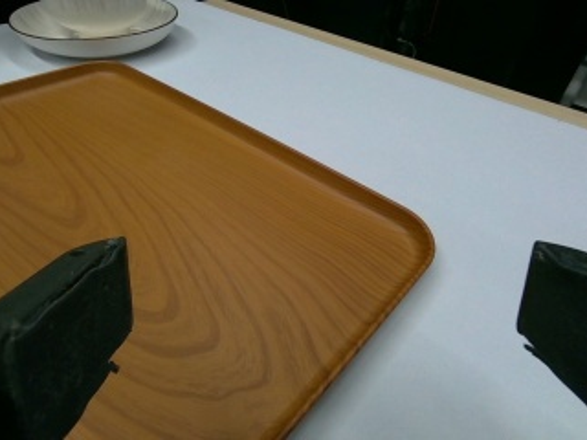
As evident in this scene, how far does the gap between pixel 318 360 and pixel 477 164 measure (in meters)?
0.204

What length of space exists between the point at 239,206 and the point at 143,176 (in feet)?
0.241

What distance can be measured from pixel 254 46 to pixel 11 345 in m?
0.464

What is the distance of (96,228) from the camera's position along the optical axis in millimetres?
232

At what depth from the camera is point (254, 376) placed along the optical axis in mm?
171

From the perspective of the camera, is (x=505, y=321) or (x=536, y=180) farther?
(x=536, y=180)

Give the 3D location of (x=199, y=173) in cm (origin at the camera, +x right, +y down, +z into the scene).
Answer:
(-6.6, -3.3, 27.6)

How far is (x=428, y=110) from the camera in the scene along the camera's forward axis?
1.176 ft

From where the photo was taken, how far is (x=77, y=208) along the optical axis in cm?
24.4

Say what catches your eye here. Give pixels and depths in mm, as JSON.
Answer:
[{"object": "tray", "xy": [173, 204], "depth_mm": 250}]

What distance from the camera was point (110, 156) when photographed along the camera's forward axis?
28.6 cm

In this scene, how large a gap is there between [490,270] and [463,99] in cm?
21.1

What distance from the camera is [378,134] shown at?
0.326 meters

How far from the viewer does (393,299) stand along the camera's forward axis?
19.9cm

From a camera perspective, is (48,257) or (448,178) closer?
(48,257)

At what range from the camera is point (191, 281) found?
20.7 centimetres

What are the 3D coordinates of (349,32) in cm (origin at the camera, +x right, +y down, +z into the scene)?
(19.8, -66.9, 141.8)

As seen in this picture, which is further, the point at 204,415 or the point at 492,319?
the point at 492,319
